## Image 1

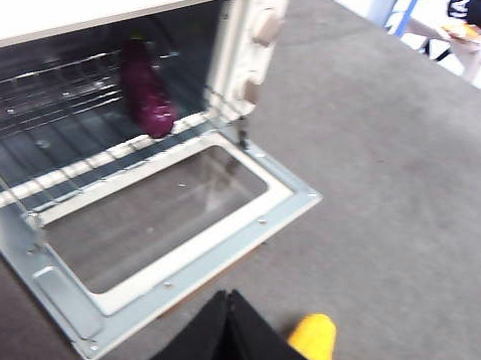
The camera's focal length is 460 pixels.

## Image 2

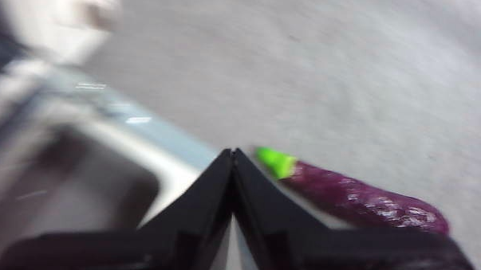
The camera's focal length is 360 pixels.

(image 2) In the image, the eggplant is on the right.
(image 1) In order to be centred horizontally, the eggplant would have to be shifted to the right.
